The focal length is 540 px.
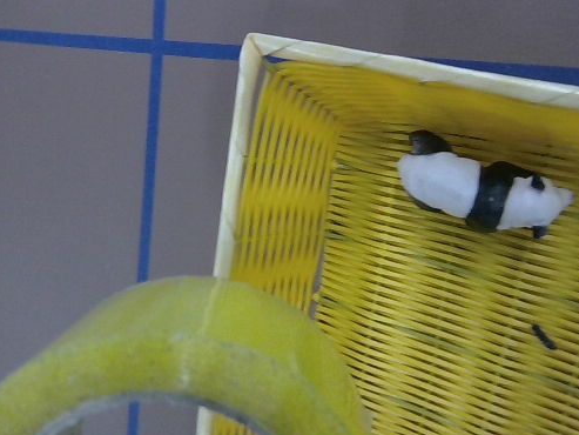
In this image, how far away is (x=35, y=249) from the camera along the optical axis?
45.5cm

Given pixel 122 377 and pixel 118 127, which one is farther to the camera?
pixel 118 127

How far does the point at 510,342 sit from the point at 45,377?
10.20 inches

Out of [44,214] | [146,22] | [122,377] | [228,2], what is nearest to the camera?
[122,377]

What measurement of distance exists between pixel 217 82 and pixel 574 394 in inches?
11.16

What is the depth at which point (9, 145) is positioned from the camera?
1.486 ft

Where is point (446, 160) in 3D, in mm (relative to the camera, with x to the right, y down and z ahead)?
(78, -28, 268)

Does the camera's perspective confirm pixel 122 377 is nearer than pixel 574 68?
Yes

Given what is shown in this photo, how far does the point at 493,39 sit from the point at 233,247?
18.3 cm

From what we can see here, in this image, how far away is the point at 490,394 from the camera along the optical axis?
30.8cm

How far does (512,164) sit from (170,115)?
230 mm

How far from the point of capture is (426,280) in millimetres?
317

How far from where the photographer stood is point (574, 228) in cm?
27.9

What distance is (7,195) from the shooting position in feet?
1.514

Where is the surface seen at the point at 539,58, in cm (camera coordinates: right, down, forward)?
(13.3, -8.4, 28.3)

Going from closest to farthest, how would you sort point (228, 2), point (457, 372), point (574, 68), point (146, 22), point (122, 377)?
1. point (122, 377)
2. point (574, 68)
3. point (457, 372)
4. point (228, 2)
5. point (146, 22)

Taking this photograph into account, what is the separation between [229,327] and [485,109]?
0.189m

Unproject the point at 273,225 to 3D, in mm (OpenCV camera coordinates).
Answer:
(-10, 4, 315)

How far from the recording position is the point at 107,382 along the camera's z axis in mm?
109

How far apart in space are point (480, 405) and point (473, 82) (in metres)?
0.186

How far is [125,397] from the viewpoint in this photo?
4.33 inches

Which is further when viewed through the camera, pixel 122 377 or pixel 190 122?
pixel 190 122

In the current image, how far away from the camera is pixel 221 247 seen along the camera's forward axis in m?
0.300
